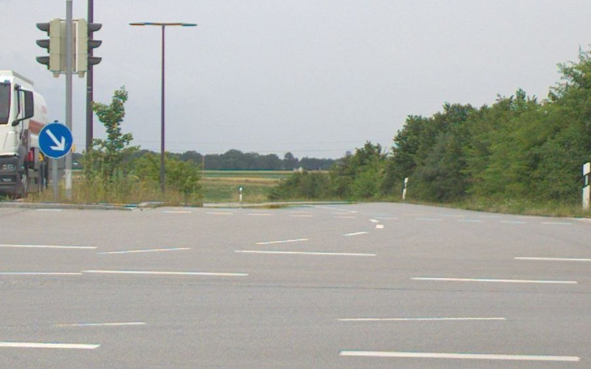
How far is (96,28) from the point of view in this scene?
40.1m

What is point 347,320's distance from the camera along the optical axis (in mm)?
16340

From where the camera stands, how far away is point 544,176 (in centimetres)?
5434

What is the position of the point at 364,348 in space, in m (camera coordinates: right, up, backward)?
(0.45, -1.05, -14.57)

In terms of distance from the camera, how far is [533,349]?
14.6 metres

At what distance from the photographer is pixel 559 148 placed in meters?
53.2

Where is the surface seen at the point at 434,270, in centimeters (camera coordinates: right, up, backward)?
(136, -83, -2213)

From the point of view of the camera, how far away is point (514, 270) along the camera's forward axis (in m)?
22.0

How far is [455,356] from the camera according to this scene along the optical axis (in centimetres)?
1415

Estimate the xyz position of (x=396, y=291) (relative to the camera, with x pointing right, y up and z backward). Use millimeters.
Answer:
(867, -906, -19339)

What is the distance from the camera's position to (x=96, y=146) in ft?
131

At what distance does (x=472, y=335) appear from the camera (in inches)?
613
